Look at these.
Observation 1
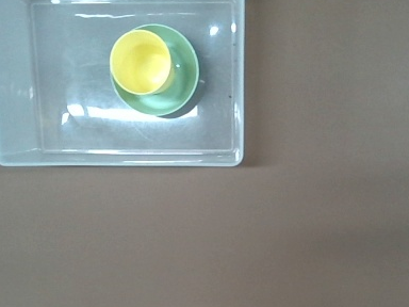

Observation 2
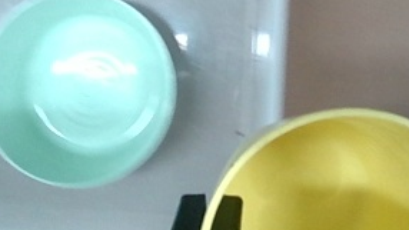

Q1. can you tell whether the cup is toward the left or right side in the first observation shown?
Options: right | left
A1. left

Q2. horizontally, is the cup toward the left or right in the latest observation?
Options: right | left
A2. right

